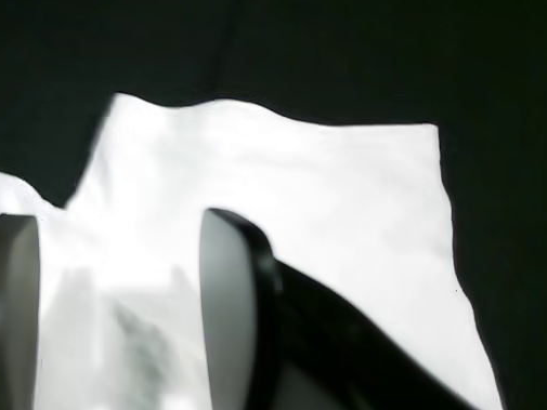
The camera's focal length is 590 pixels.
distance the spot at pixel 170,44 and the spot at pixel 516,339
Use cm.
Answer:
20.8 cm
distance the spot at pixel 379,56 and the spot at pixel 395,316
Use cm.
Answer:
13.8 cm
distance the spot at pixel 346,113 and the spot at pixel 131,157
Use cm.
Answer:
11.2 cm
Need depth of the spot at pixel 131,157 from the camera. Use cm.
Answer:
26.2 cm
